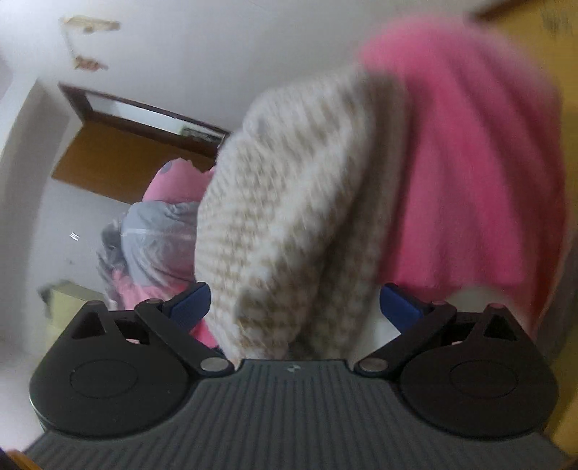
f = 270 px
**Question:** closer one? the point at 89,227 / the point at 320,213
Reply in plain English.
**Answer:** That would be the point at 320,213.

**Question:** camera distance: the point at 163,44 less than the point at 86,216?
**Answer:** yes

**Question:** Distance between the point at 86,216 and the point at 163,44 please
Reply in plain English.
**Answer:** About 196.7 centimeters apart.

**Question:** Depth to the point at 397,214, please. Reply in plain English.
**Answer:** Around 12.9 centimeters.

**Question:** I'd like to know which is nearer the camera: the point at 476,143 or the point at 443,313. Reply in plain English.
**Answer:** That's the point at 443,313.

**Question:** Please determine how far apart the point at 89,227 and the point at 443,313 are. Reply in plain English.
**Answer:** About 292.2 centimeters apart.

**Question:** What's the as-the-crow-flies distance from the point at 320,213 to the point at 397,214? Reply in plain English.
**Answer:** approx 4.0 centimeters

